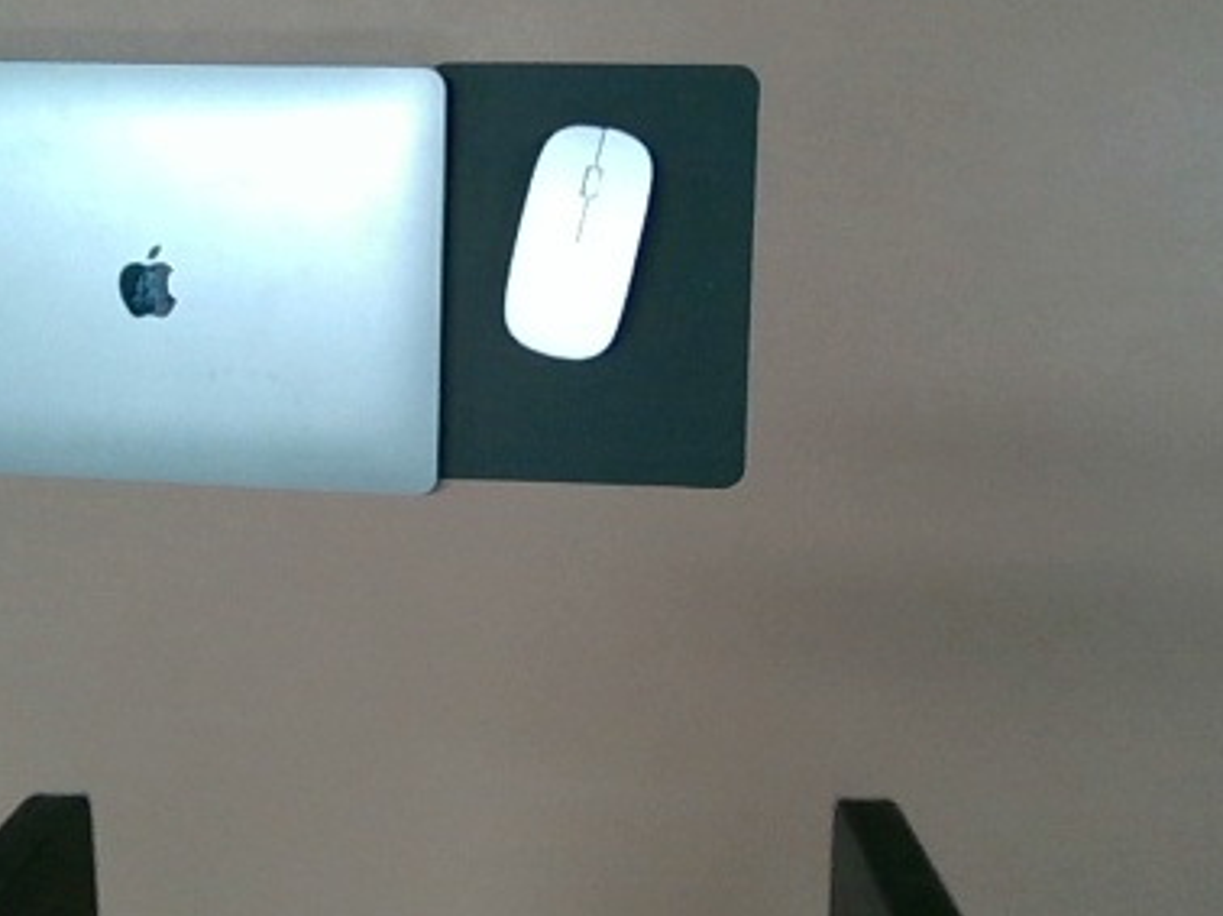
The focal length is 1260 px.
1. If the laptop lid at x=166, y=276 and the white mouse at x=590, y=182 were packed in a box in reverse order from how the photo shows them, which side would the laptop lid at x=166, y=276 be on, right or left?
right
2. If someone who confuses left with right were asked to point at the object on the left here, which would they point at, the laptop lid at x=166, y=276 or the white mouse at x=590, y=182?
the white mouse
3. If your backpack had only a little room left, which would be easier to squeeze in: the laptop lid at x=166, y=276 or the white mouse at x=590, y=182?
the white mouse
